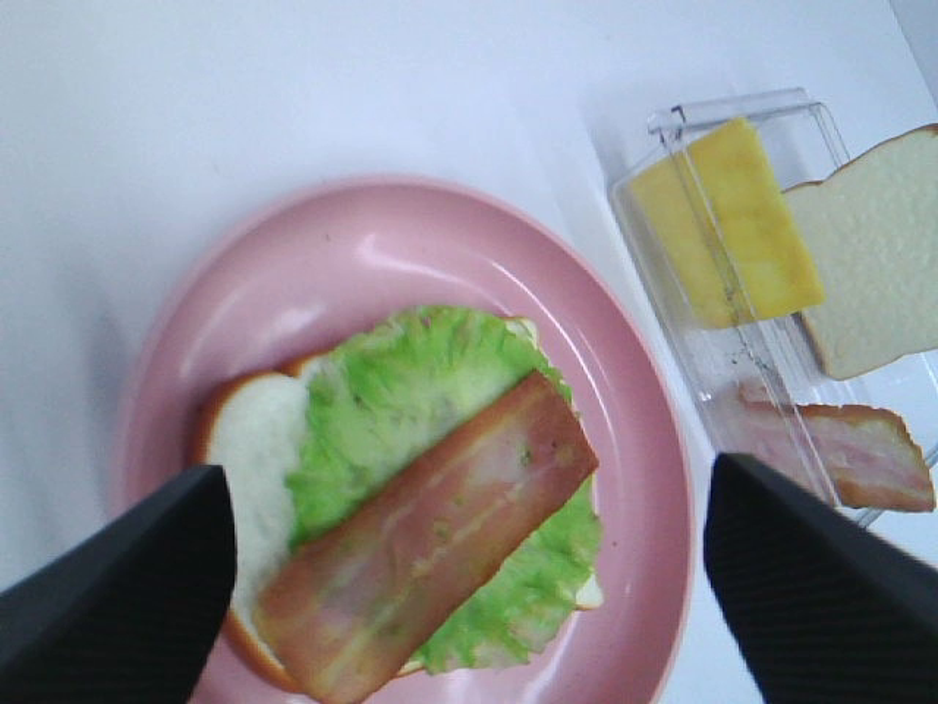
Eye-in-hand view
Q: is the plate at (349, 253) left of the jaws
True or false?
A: true
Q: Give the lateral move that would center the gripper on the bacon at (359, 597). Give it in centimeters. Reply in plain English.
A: The side-to-side move that centers the gripper on the bacon at (359, 597) is 3.0 cm to the left.
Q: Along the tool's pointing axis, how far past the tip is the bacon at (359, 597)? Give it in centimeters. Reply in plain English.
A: The forward offset of the bacon at (359, 597) from the gripper's fingertips along the gripper's axis is 6.6 cm.
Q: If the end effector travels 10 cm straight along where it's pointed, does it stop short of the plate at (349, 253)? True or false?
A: true
